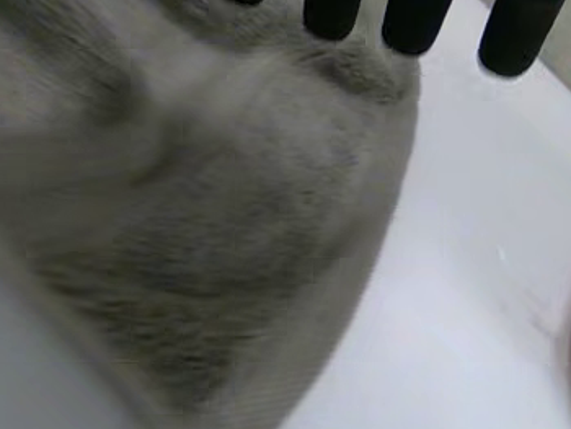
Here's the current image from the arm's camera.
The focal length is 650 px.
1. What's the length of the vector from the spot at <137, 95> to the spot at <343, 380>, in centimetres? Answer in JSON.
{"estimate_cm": 11.9}
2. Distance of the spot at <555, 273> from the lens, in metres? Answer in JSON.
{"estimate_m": 0.345}
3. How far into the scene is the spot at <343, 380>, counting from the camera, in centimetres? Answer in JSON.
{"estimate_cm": 20.5}
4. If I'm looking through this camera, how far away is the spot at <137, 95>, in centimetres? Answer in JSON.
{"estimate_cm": 22.2}
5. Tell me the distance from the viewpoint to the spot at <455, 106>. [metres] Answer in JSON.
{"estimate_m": 0.405}
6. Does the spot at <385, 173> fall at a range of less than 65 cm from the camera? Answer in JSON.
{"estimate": true}
